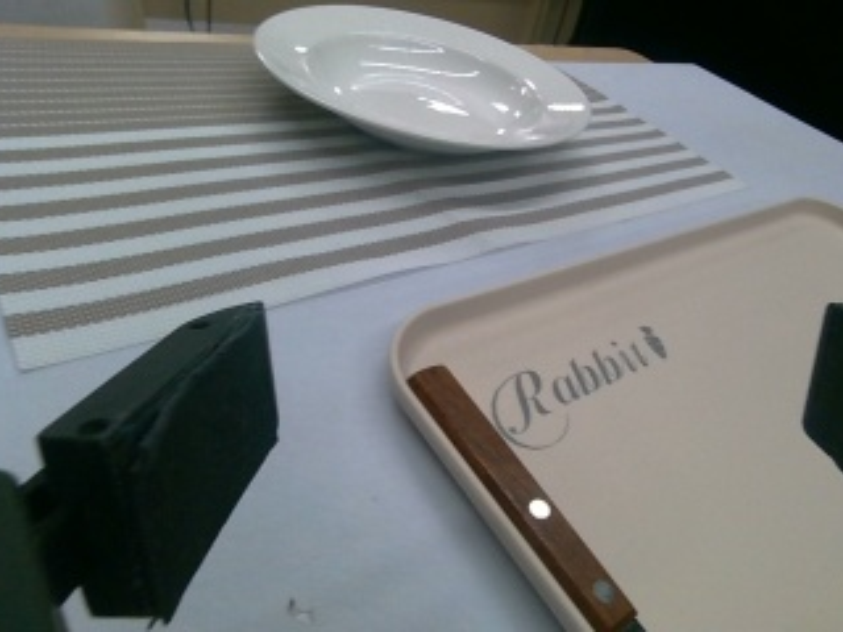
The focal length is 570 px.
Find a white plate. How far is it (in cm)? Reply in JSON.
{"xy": [446, 90], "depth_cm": 40.8}
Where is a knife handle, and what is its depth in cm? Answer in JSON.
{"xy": [567, 556], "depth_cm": 15.6}
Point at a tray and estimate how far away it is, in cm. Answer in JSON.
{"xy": [628, 362], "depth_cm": 24.3}
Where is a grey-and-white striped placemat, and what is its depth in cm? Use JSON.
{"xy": [177, 196], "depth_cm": 25.7}
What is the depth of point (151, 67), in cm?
35.0
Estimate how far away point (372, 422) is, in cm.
19.1
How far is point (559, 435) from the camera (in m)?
0.203
